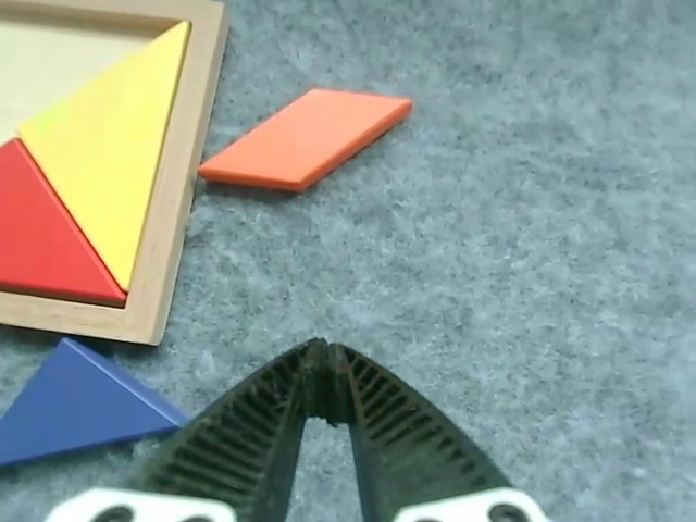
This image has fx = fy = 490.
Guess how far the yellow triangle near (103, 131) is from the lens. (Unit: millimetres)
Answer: It's roughly 163mm from the lens.
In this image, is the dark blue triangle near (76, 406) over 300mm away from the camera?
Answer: No.
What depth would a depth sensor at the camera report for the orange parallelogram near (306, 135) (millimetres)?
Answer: Estimated at 163mm.
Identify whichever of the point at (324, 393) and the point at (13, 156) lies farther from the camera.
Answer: The point at (13, 156) is farther.
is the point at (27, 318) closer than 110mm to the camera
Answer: No.
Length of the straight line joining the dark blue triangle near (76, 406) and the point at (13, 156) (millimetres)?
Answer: Around 84mm, point to point.
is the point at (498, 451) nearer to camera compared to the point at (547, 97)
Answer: Yes.
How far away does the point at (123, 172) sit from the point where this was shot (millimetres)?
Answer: Somewhere near 160mm.
